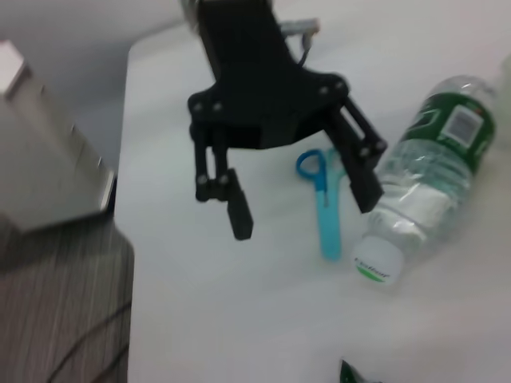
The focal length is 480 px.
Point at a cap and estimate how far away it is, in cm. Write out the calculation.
Location: (377, 258)
Edge pixels: (355, 247), (400, 272)
Apparent span = √((400 − 355)² + (272 − 247)²) = 51 px
True span ≈ 3.1 cm
Distance = focal length × true span ÷ apparent span = 480 × 3.1 ÷ 51 = 29.2 cm
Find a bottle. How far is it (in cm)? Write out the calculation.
Location: (426, 175)
Edge pixels: (388, 159), (465, 200)
Apparent span = √((465 − 388)² + (200 − 159)²) = 87 px
True span ≈ 5.8 cm
Distance = focal length × true span ÷ apparent span = 480 × 5.8 ÷ 87 = 32.0 cm
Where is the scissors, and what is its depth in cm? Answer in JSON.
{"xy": [327, 179], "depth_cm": 41.3}
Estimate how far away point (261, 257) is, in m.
0.387
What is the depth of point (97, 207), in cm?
163.2
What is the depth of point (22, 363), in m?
1.397
